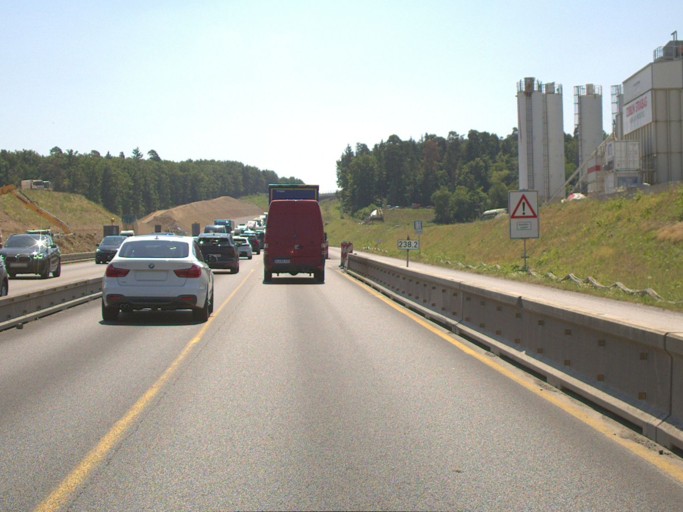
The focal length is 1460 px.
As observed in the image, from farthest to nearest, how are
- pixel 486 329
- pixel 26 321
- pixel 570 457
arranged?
1. pixel 26 321
2. pixel 486 329
3. pixel 570 457

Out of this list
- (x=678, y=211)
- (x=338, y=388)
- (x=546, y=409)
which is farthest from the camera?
(x=678, y=211)

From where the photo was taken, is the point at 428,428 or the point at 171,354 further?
the point at 171,354

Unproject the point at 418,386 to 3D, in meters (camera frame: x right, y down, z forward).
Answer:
(0.77, 1.31, 14.78)

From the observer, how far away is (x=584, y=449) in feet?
34.2

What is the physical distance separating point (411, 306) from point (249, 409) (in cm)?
1826

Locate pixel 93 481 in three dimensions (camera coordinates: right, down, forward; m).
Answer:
(-1.53, 1.38, 9.01)

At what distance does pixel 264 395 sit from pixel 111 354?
16.4ft

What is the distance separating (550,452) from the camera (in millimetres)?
10440

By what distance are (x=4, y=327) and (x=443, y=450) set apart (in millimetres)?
12607

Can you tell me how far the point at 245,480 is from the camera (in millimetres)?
9015

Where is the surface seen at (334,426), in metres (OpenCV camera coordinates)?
(-0.05, 1.34, 11.57)

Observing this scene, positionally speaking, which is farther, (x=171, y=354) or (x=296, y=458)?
(x=171, y=354)

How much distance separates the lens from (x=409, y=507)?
8.22m

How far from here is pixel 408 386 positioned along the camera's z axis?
1479cm

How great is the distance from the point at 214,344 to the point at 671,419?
34.4 ft

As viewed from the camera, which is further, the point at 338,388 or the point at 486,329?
the point at 486,329

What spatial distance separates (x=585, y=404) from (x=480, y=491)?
15.5 feet

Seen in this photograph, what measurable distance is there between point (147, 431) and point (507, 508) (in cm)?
391

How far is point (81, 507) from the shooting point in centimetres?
815

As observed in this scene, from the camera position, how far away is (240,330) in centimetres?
2329

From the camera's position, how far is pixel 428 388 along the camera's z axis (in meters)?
14.7

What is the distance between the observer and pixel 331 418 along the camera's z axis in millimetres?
12140
